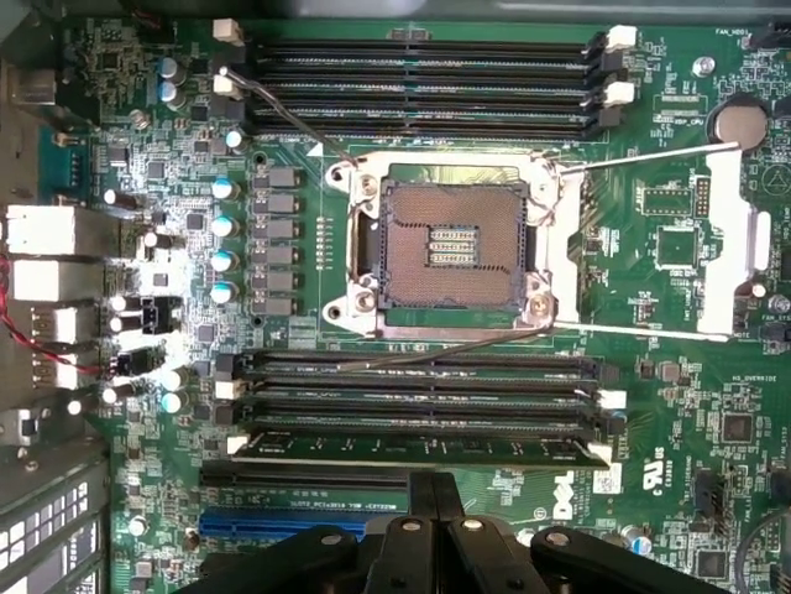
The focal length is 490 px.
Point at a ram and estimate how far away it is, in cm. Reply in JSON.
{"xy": [371, 443], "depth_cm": 18.9}
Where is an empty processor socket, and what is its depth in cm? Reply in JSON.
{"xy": [450, 241], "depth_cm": 19.9}
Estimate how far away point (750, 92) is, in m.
0.194
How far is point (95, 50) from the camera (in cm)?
19.9
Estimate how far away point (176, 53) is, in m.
0.198
